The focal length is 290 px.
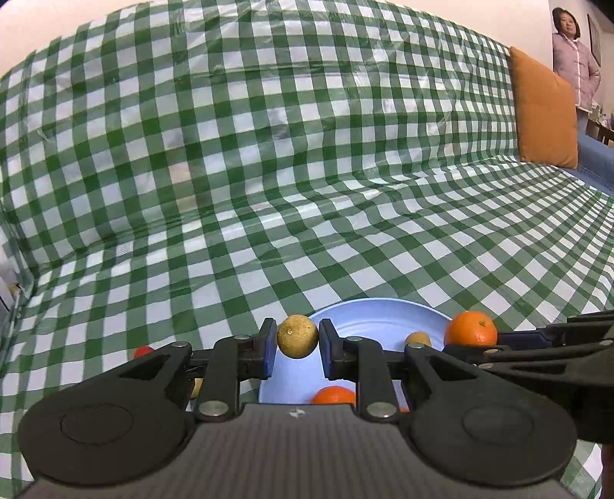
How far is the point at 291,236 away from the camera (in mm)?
411

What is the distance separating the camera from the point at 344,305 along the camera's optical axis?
27.4cm

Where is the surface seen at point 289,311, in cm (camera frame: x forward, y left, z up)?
(30.2, 1.0, -5.9)

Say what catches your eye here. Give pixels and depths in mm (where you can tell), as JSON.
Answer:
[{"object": "person", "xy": [574, 58]}, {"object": "small red fruit", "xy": [144, 350]}, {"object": "orange cushion", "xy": [545, 111]}, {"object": "small tan fruit", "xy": [297, 336], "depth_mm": 133}, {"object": "checked cloth", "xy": [269, 192], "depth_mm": 511}]

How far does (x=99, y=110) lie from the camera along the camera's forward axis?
0.329 m

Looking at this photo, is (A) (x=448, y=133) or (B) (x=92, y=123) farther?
(A) (x=448, y=133)

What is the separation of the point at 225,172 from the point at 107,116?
0.232m

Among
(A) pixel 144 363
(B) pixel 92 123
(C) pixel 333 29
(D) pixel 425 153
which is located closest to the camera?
(A) pixel 144 363

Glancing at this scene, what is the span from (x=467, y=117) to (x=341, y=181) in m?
0.431

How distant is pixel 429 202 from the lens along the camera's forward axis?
0.487 m

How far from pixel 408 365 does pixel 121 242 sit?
0.484m

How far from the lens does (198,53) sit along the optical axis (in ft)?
1.183

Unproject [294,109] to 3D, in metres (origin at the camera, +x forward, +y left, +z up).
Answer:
(0.466, 0.008, 0.266)

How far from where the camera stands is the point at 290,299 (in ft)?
1.037

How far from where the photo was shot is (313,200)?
48.9 centimetres

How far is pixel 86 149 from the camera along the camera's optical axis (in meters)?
0.338

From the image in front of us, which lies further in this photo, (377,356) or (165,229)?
(165,229)

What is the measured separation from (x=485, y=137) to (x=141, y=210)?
2.910 ft
